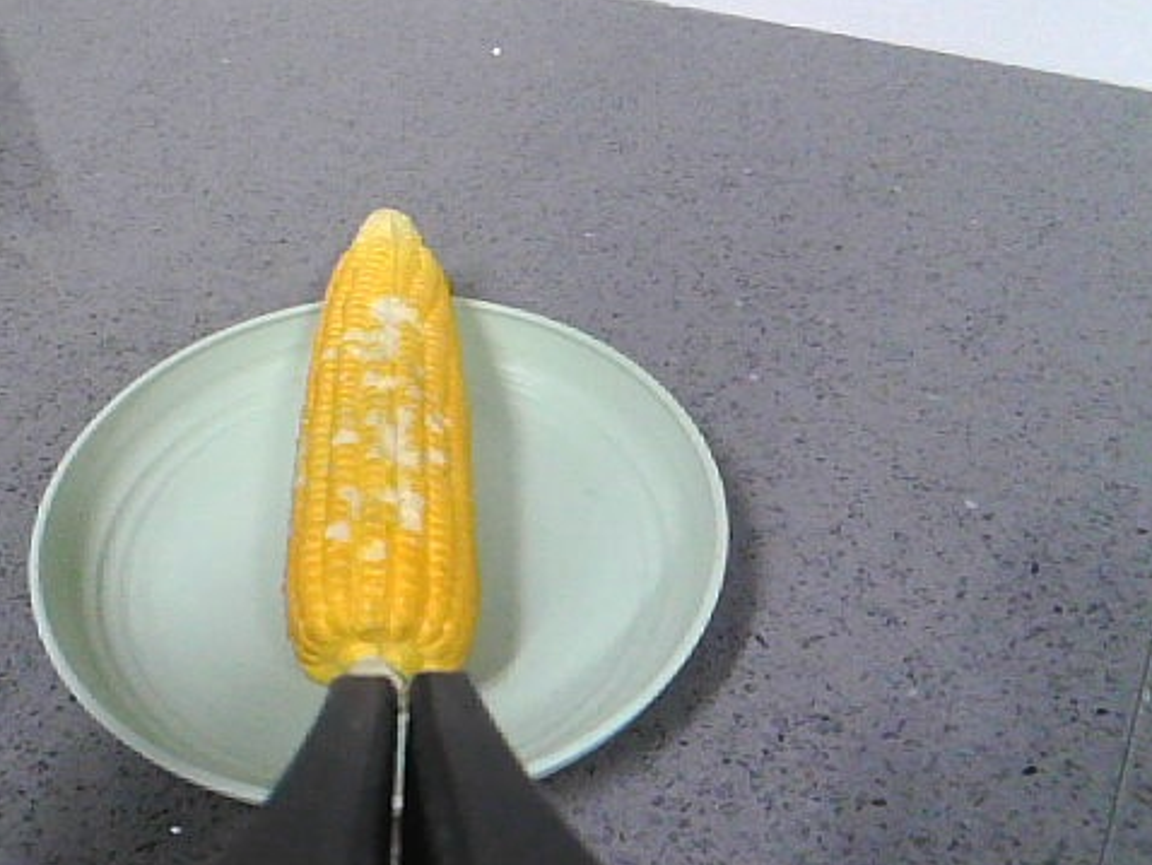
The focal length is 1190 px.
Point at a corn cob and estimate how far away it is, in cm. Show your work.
Position in the image: (386, 459)
Edges: (300, 448), (471, 443)
Apparent span = √((471 − 300)² + (448 − 443)²) = 171 px
Actual span ≈ 4.5 cm
Distance = focal length × actual span ÷ apparent span = 1190 × 4.5 ÷ 171 = 31.3 cm
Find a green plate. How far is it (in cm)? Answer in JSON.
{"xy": [613, 526], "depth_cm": 33.5}
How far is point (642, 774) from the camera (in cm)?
28.7
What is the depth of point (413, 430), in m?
0.309
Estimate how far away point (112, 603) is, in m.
0.323
